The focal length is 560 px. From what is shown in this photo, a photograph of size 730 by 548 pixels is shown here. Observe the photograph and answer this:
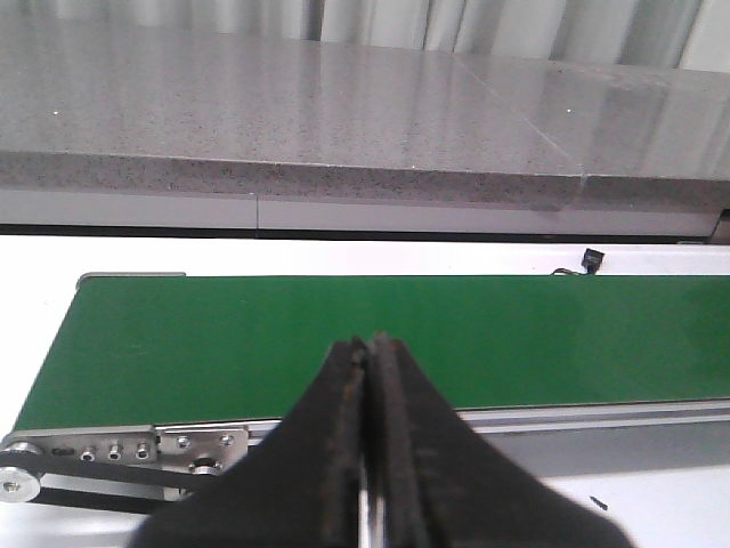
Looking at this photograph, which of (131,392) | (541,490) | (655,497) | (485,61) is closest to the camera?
(541,490)

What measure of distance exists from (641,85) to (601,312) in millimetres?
843

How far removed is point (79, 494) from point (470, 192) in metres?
0.477

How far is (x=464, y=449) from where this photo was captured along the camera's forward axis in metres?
0.075

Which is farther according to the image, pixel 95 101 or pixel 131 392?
pixel 95 101

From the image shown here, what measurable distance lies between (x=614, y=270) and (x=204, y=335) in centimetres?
48.5

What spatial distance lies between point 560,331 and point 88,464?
1.085 ft

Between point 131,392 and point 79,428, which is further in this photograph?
point 131,392

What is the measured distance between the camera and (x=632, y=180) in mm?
669

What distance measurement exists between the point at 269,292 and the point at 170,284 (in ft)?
0.251

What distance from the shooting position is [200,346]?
0.381 metres

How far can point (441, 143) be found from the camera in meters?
0.700

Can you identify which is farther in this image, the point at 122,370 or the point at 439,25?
the point at 439,25

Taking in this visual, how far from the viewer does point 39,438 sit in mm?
304

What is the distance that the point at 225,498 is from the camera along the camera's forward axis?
61 mm

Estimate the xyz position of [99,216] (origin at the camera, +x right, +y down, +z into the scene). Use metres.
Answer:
(-0.287, -0.035, 0.607)

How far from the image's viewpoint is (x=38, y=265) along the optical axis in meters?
0.555

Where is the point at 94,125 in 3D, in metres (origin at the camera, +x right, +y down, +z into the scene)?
(-0.301, -0.137, 0.623)

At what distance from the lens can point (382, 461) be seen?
3.32 inches

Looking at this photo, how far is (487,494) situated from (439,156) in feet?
2.009

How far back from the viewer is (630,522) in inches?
14.89

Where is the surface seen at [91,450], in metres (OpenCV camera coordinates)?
(-0.152, 0.111, 0.312)

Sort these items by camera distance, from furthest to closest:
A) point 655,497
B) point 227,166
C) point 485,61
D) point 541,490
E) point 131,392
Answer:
point 485,61
point 227,166
point 655,497
point 131,392
point 541,490
